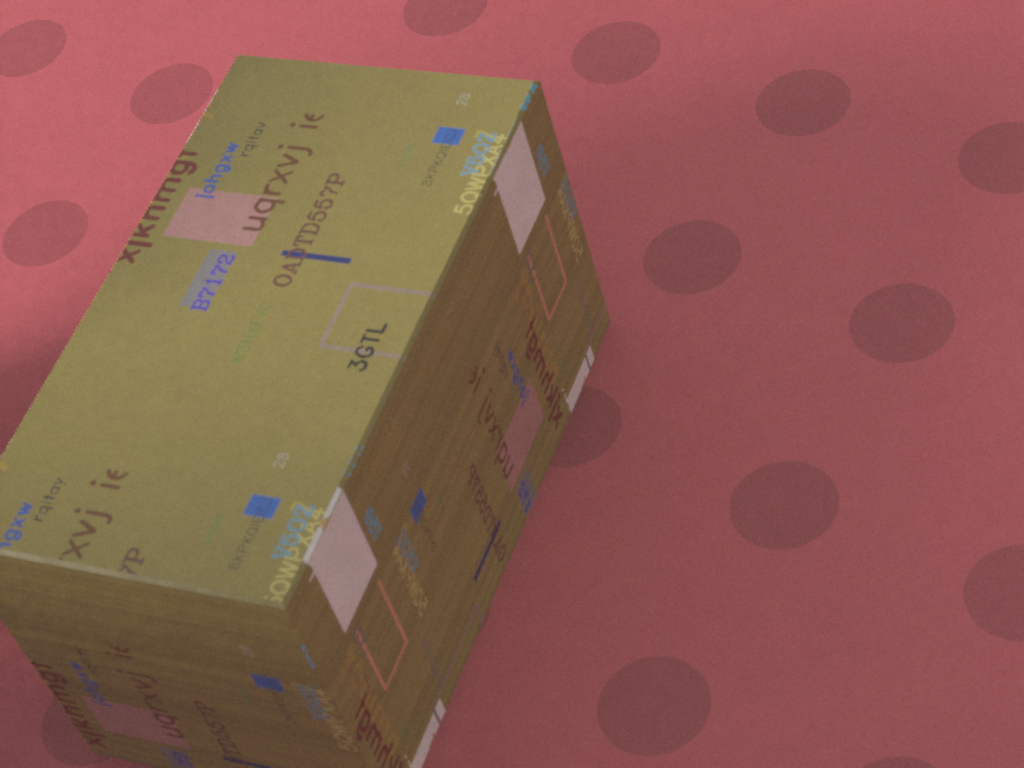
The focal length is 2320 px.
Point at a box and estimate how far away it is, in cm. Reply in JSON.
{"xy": [303, 422], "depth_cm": 40.9}
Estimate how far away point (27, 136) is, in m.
0.59
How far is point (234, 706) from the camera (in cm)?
42.2
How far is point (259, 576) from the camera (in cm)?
38.9
